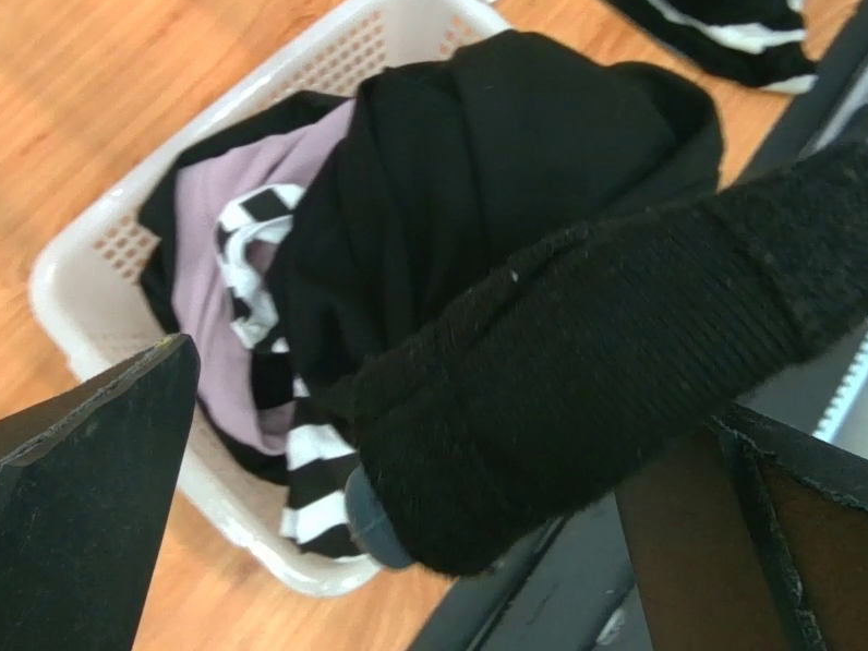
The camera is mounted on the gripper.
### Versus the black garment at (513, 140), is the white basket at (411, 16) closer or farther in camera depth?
farther

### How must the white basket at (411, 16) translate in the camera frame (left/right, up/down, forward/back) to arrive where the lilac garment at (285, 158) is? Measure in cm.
left by 7.3 centimeters, down by 11.8 centimeters and back by 10.7 centimeters

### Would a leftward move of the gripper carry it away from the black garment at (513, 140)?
yes

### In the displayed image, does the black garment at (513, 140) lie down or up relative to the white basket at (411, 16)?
down

